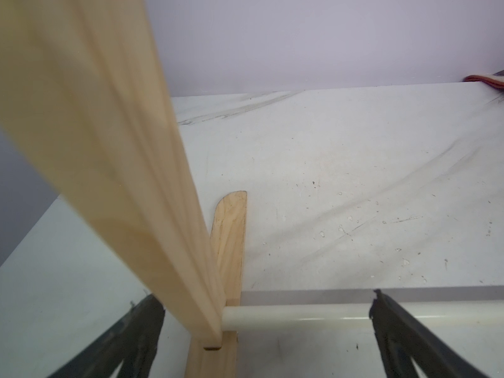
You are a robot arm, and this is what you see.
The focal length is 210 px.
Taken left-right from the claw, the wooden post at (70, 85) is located 1 in left.
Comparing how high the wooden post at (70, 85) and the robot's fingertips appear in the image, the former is higher.
